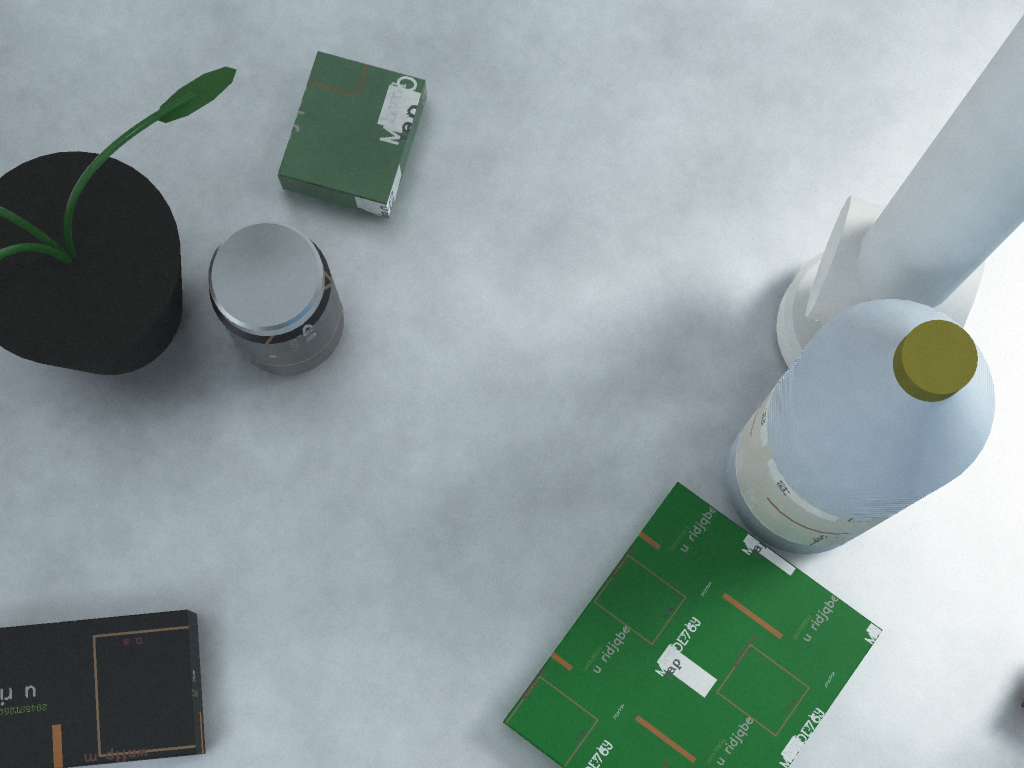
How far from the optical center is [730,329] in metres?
1.004

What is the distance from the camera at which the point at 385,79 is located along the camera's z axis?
100.4 centimetres

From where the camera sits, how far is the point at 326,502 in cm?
98.1

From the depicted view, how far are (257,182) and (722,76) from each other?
0.930ft

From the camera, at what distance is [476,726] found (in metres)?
0.956

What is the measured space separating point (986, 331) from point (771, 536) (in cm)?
18.2

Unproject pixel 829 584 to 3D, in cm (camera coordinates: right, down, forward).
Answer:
(17.8, 11.3, 97.4)

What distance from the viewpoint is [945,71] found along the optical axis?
40.84 inches

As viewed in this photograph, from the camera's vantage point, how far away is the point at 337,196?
3.283 ft

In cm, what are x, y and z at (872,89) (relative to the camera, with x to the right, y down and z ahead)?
(21.5, -17.6, 103.5)

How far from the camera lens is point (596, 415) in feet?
3.257

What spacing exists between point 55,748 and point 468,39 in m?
0.470

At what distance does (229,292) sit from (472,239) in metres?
0.173

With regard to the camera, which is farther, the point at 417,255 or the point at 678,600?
the point at 417,255

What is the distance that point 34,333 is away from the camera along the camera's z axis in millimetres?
893

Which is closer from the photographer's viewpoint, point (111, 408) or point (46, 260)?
point (46, 260)
